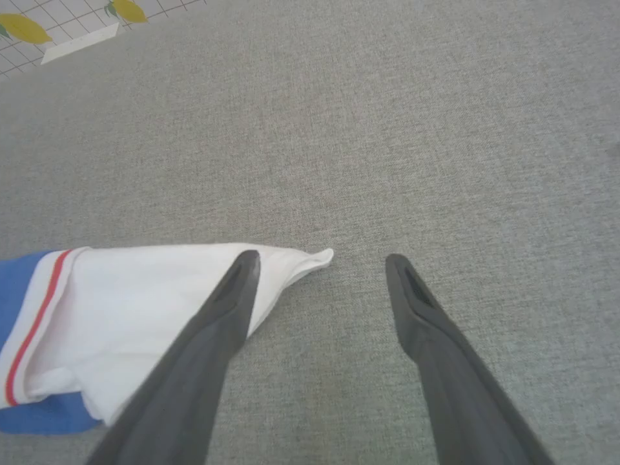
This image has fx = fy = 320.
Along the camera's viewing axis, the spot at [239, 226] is 16.8 centimetres out.
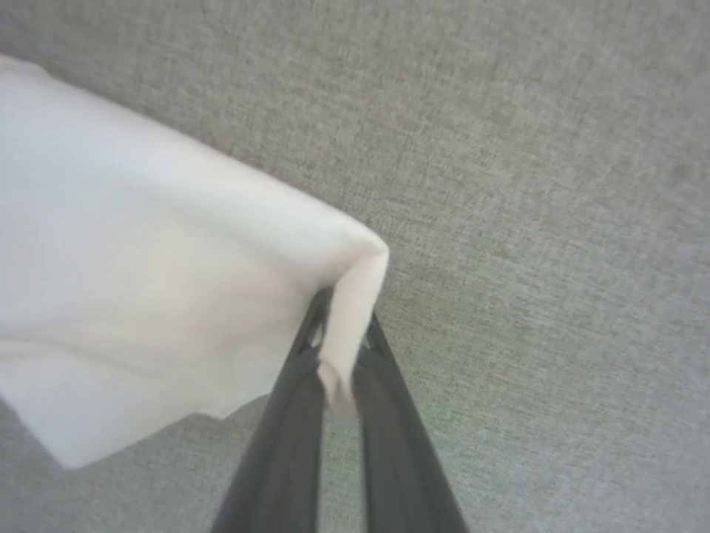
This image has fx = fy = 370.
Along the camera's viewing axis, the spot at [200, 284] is 9.2 centimetres out.
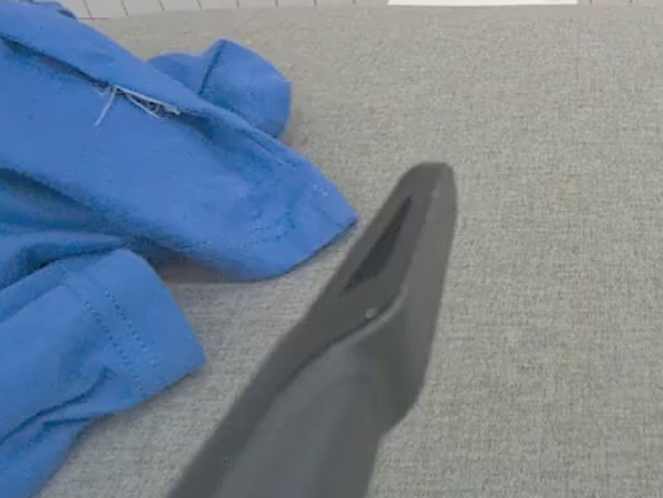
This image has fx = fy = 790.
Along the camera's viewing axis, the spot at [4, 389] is 23.4 centimetres out.
